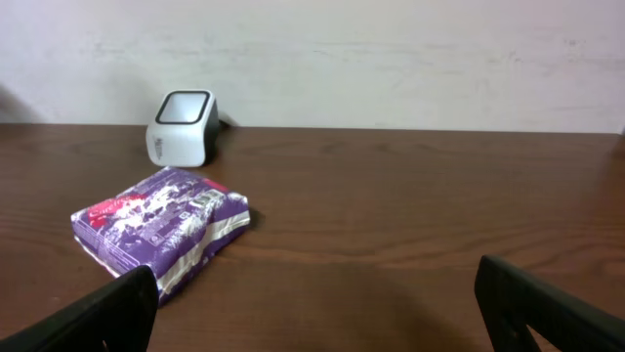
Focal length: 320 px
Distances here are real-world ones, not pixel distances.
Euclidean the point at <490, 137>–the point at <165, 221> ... 21.5 inches
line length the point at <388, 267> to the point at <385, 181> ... 6.2 inches
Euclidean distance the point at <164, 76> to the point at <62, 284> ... 15.5 inches
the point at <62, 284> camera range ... 11.7 inches
